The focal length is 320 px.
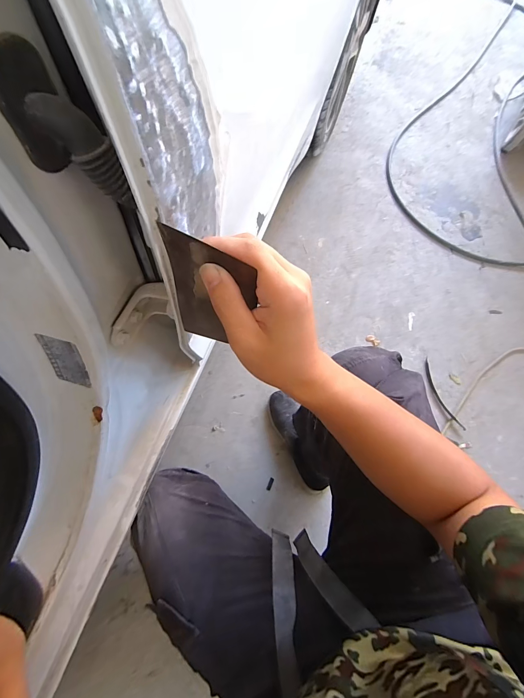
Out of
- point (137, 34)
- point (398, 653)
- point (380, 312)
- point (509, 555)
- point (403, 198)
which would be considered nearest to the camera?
point (137, 34)

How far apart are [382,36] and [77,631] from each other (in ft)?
7.391

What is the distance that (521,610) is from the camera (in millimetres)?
224

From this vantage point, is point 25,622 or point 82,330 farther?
point 25,622

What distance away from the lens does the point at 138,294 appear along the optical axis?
0.373 metres

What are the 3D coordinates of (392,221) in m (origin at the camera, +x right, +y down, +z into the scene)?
(0.463, -0.451, 1.135)

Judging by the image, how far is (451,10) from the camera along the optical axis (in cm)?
164.1

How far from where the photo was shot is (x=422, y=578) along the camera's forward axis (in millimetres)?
408

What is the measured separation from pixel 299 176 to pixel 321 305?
1.779ft

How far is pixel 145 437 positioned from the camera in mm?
547

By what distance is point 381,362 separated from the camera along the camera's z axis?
0.411 m

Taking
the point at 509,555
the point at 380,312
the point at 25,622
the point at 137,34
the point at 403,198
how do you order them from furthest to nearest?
the point at 403,198
the point at 380,312
the point at 25,622
the point at 509,555
the point at 137,34

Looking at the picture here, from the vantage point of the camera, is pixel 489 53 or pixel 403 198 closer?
pixel 403 198

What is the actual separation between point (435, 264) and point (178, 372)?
3.155 feet

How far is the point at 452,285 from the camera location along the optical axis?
107.5cm

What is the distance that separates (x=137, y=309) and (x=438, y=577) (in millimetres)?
496

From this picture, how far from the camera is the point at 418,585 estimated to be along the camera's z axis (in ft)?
1.345

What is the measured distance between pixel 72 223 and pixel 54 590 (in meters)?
0.497

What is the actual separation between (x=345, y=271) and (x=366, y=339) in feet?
0.792

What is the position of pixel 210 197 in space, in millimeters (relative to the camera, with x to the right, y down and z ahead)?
(-42, -123, 261)

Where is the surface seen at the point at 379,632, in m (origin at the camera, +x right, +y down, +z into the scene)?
(0.140, 0.337, 0.379)

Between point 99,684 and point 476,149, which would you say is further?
point 476,149

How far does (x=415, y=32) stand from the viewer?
4.997 feet
